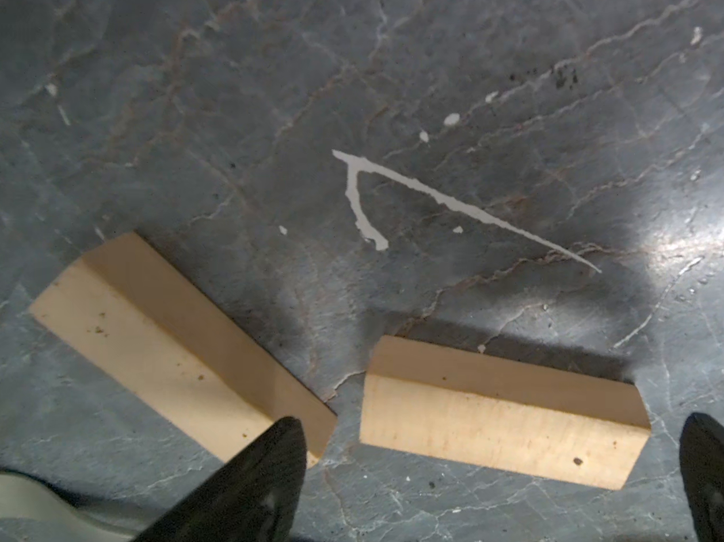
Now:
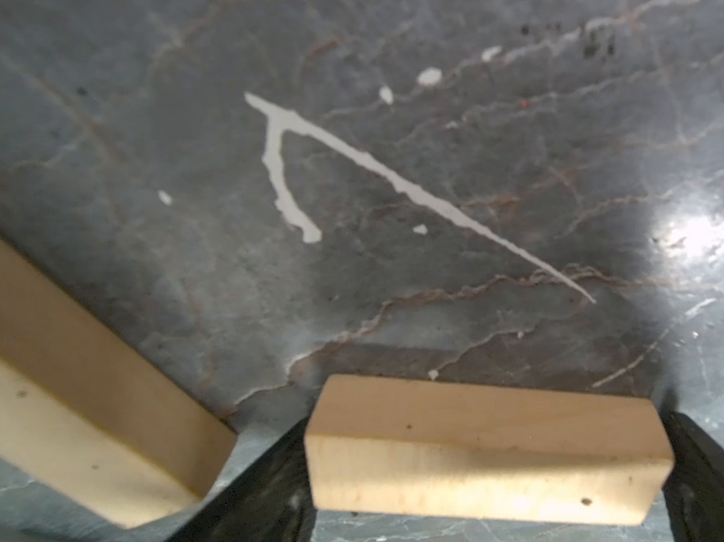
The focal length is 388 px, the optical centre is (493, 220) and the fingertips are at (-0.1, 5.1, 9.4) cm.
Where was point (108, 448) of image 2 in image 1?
[253, 417]
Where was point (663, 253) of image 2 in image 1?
[648, 225]
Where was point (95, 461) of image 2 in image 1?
[245, 430]
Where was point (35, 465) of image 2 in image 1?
[208, 439]
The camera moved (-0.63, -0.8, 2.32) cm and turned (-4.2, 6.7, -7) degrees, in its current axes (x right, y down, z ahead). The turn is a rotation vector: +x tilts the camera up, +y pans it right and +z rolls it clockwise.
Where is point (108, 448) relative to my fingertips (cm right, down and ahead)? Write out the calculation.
Same point in image 1: (253, 417)
Lens distortion: small
Without the rotation = (253, 417) rotated by (4.2, -6.7, 7) degrees = (172, 363)
Disparity in y = 363 - 448 = -85 px
Pixels from centre = 363 - 220 = 143 px
Depth = (focal length * move down - pixels from centre * move ahead) / disparity = (388 * (-0.8) - 143 * 2.32) / (-85) = (-310.4 - 331.76) / (-85) = -642.16 / (-85) = 7.6 cm
Right of the camera ≈ -7.5 cm
Down from the camera ≈ 4.2 cm
Offset = (right, down, depth) - fingertips = (-7.5, 4.2, 7.6) - (-0.1, 5.1, 9.4) = (-7.4, -0.9, -1.8) cm
Between the fingers? no
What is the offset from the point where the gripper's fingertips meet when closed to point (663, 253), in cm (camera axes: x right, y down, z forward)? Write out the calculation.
Same point in image 1: (648, 225)
Lens distortion: small
Without the rotation = (648, 225) rotated by (4.2, -6.7, 7) degrees = (598, 212)
Disparity in x = 598 - 663 = -65 px
Pixels from centre = 598 - 493 = 105 px
Depth = (focal length * move right - pixels from centre * move ahead) / disparity = (388 * (-0.63) - 105 * 2.32) / (-65) = (-244.44 - 243.6) / (-65) = -488.04 / (-65) = 7.5 cm
Right of the camera = (x - centre x) * depth / focal length = (663 - 493) * 7.5 / 388 = 3.3 cm
Down from the camera = (y - centre y) * depth / focal length = (253 - 220) * 7.5 / 388 = 0.6 cm
Offset = (right, down, depth) - fingertips = (3.3, 0.6, 7.5) - (-0.1, 5.1, 9.4) = (3.4, -4.5, -1.9) cm
Between the fingers? no
